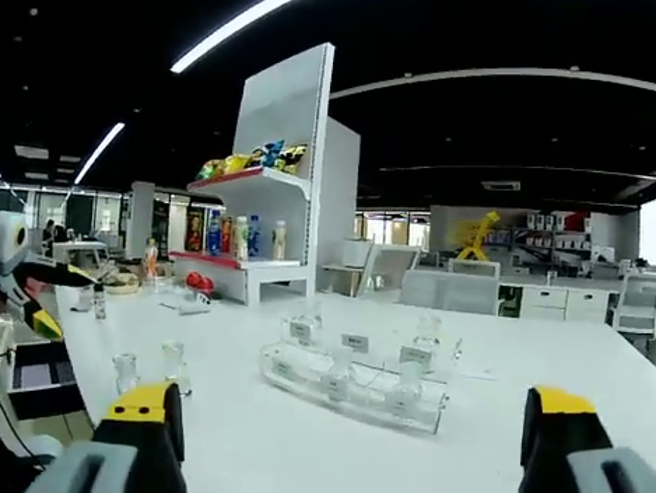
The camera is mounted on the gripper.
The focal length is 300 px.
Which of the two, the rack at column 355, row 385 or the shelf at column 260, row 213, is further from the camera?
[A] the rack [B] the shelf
[B]
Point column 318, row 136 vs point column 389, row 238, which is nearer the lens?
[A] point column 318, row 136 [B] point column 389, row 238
[A]
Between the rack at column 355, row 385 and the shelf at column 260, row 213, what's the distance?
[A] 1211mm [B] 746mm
[A]
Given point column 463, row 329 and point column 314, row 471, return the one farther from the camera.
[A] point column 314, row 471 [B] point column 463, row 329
[B]
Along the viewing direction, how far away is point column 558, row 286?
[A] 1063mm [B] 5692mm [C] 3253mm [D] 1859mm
[D]
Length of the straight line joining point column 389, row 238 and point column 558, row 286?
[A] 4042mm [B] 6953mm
[A]
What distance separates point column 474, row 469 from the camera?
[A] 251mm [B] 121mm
[A]
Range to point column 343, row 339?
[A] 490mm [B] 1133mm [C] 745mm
[A]
